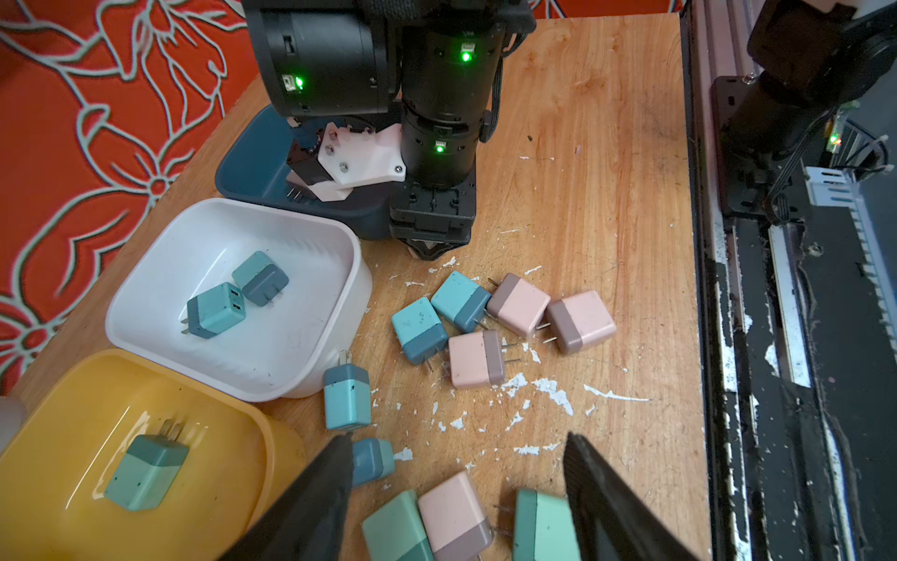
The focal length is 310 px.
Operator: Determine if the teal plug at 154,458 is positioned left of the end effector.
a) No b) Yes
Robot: b)
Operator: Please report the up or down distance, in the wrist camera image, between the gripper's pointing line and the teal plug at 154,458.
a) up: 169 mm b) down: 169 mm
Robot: b)
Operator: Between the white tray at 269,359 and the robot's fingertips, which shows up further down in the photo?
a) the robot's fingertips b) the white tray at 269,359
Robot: a)
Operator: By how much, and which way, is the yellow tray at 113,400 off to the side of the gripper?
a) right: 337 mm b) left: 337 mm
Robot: b)
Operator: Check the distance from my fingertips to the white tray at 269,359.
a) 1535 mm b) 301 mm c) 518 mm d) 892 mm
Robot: b)
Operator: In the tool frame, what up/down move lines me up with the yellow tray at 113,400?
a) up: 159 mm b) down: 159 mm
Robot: b)
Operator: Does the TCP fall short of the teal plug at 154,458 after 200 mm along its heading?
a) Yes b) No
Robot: b)
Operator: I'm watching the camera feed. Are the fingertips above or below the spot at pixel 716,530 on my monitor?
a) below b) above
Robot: b)
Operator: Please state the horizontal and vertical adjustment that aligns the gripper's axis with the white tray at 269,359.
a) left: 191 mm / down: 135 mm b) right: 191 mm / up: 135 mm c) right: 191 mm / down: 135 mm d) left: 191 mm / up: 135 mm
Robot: a)
